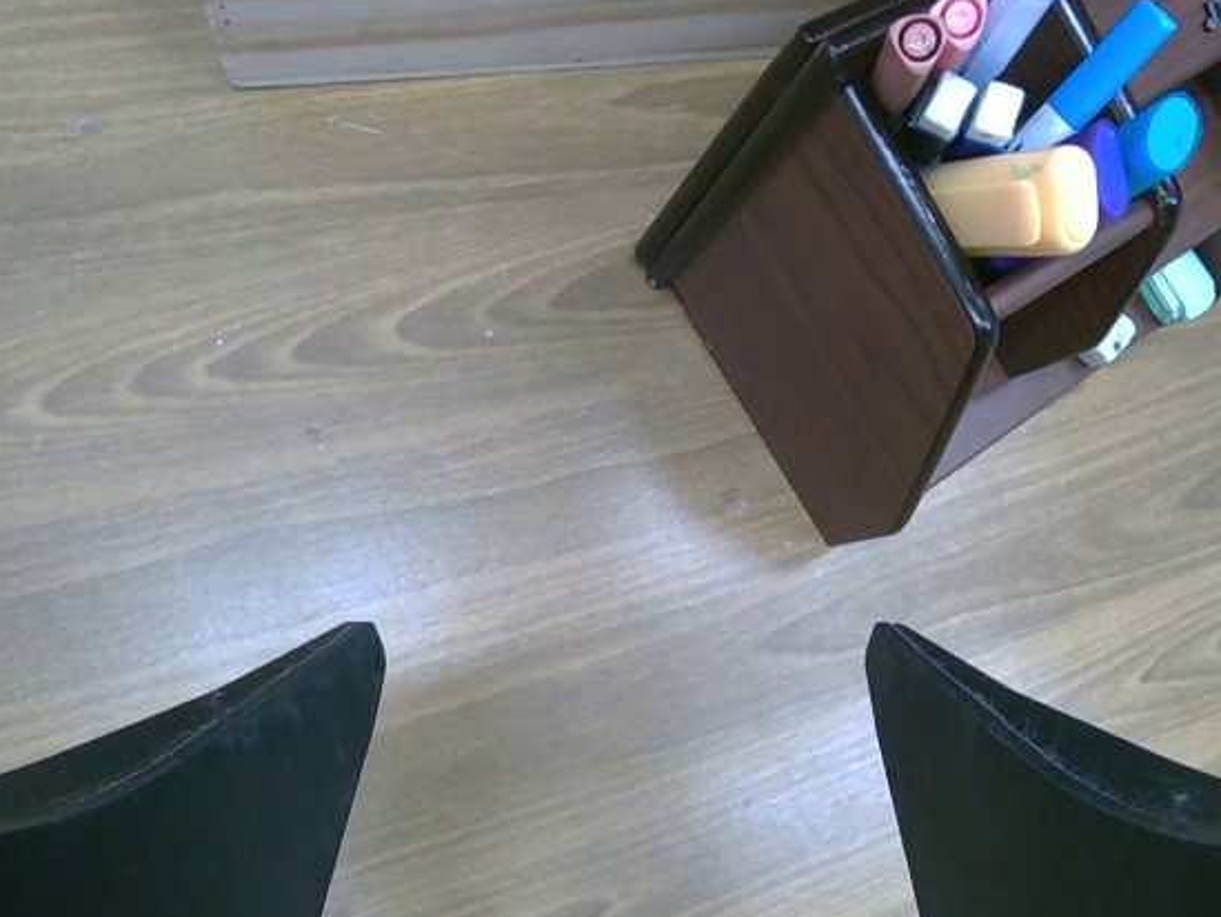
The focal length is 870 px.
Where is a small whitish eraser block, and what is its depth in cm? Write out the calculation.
Location: (1000, 107)
Opposite edges: (986, 142), (1009, 84)
Span in the image = √((1009 − 986)² + (142 − 84)²) = 62 px
Physical span ≈ 1.4 cm
Distance from the camera = focal length × physical span ÷ span in the image = 870 × 1.4 ÷ 62 = 19.6 cm
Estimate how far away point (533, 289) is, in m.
0.32
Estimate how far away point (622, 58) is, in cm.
34.2
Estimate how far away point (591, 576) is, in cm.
31.5
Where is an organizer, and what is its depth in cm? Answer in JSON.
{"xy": [878, 363], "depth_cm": 25.1}
